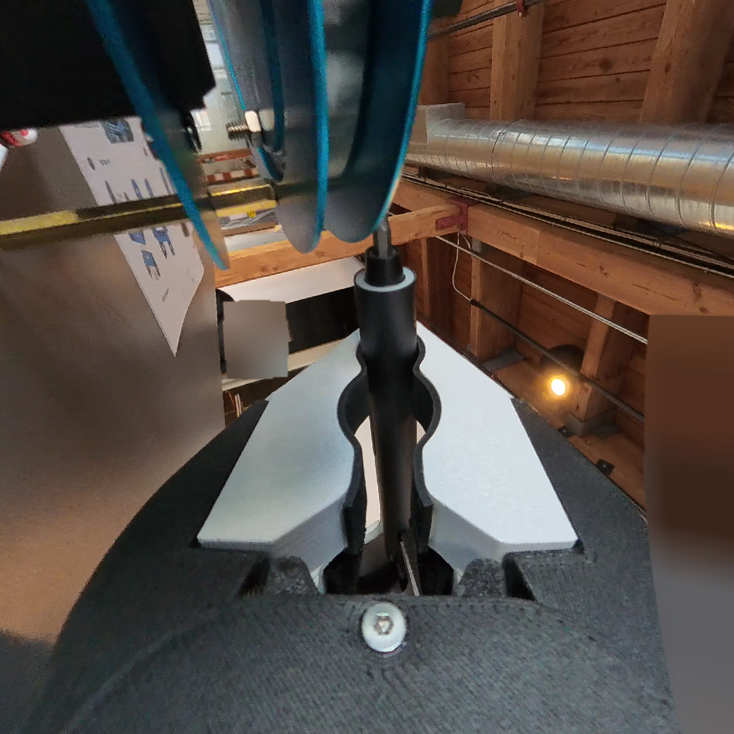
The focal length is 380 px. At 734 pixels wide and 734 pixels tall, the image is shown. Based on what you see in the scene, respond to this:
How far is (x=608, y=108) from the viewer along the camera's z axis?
213.6 cm

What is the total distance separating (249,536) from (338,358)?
5.6 centimetres

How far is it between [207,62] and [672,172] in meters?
1.818

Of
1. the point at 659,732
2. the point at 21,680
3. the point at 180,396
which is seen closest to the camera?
the point at 659,732

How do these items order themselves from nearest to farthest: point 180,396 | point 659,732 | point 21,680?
point 659,732 < point 21,680 < point 180,396

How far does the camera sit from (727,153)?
45.84 inches

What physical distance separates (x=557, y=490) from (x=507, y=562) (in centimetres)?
1.8

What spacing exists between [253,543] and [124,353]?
0.375 feet

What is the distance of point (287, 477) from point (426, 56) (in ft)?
14.285

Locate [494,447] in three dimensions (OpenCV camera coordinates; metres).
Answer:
(0.028, 0.017, 0.080)

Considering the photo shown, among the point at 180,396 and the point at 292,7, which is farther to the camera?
the point at 180,396

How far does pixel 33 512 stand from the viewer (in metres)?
0.079

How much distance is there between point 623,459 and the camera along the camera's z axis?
2.633 metres

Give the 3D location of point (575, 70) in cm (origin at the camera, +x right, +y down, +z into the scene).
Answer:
(131.0, -185.0, 225.6)

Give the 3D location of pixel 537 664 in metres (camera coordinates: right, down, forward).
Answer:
(0.021, 0.036, 0.046)

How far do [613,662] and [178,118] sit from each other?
0.100m

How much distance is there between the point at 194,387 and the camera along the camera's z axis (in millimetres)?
238

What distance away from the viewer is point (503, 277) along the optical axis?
3.238 metres

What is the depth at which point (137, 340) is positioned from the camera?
0.168m

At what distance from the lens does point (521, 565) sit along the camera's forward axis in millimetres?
60

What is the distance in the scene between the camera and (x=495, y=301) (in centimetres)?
334.4

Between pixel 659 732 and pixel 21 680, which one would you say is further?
pixel 21 680
